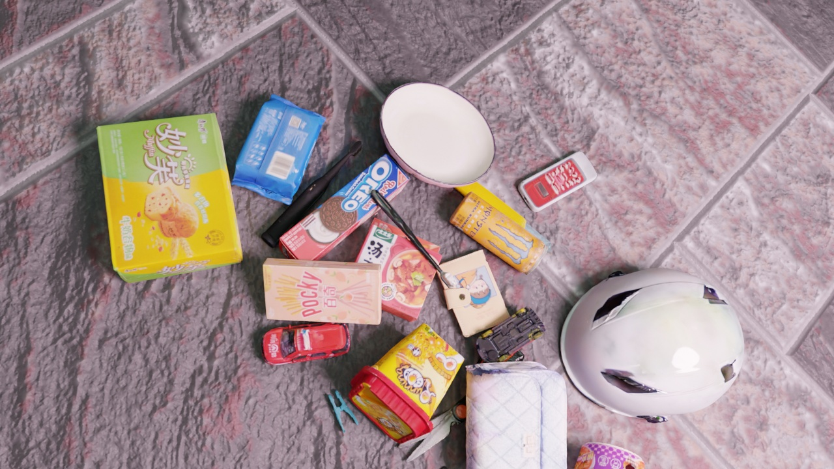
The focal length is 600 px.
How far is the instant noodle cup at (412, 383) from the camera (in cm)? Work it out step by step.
Edge pixels: (448, 344), (375, 424)
Physical span parallel to the image plane ~ 14.5 cm
Span in pixels = sqrt((448 - 375)**2 + (424 - 344)**2) = 108 px
Depth = focal length * physical span / span in pixels = 600 * 14.5 / 108 = 80.6 cm
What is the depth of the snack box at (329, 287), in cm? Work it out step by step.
Edge pixels: (263, 288), (381, 294)
Physical span parallel to the image plane ~ 15.8 cm
Span in pixels = sqrt((381 - 263)**2 + (294 - 288)**2) = 118 px
Depth = focal length * physical span / span in pixels = 600 * 15.8 / 118 = 80.3 cm
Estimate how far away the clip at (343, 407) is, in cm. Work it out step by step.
Edge pixels: (336, 389), (356, 424)
Physical span parallel to the image plane ~ 5.6 cm
Span in pixels = sqrt((356 - 336)**2 + (424 - 389)**2) = 40 px
Depth = focal length * physical span / span in pixels = 600 * 5.6 / 40 = 84.0 cm
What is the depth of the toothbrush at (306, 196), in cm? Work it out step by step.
Edge pixels: (361, 142), (266, 243)
Physical span parallel to the image plane ~ 20.7 cm
Span in pixels = sqrt((361 - 266)**2 + (243 - 142)**2) = 139 px
Depth = focal length * physical span / span in pixels = 600 * 20.7 / 139 = 89.4 cm
